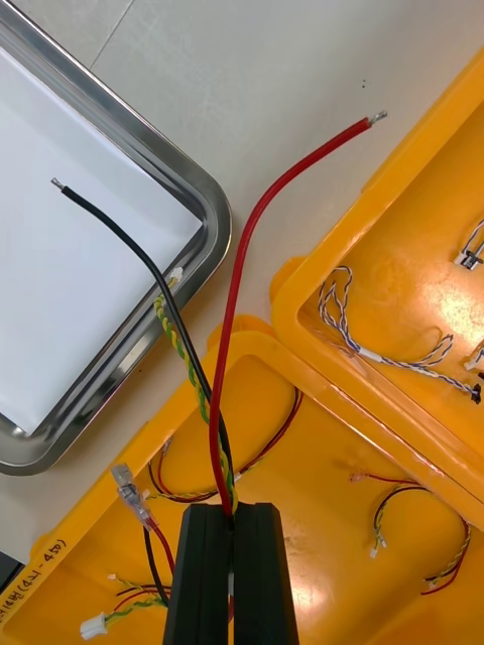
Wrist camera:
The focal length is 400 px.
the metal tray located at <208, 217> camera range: 0.258 m
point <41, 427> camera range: 0.304 m
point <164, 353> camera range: 0.300 m
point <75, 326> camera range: 0.288 m
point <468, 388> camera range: 0.307 m
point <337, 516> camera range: 0.343 m
